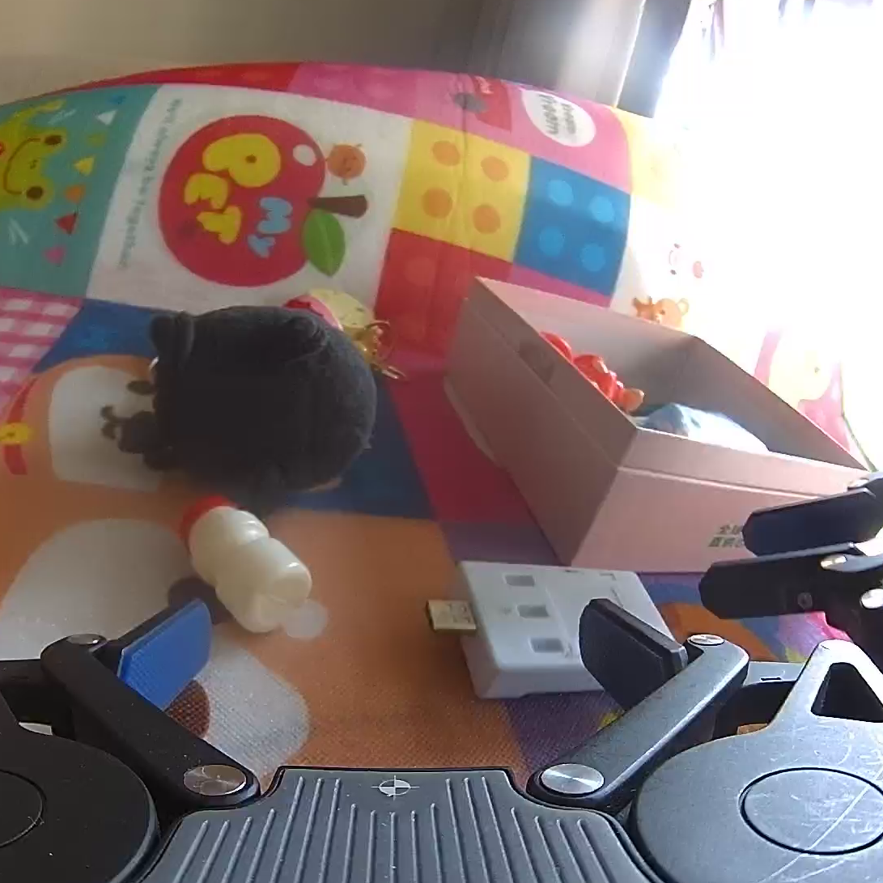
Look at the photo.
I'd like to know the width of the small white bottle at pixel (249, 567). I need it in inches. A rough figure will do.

about 1 in

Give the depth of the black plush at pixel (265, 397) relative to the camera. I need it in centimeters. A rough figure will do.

about 21 cm

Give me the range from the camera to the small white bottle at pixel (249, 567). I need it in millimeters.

about 170 mm

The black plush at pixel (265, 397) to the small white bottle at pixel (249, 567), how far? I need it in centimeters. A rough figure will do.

about 6 cm

